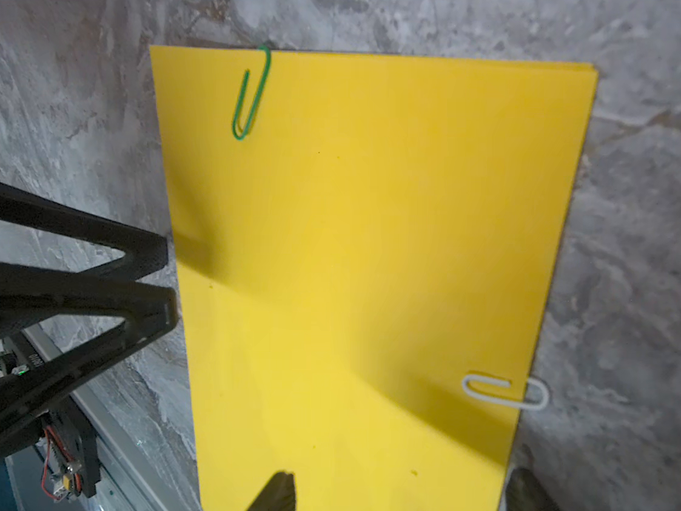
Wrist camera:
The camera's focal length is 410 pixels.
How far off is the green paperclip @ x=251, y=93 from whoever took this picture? ~13.5 cm
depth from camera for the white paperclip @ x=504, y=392 ~9.3 cm
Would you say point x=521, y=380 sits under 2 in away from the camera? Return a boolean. False
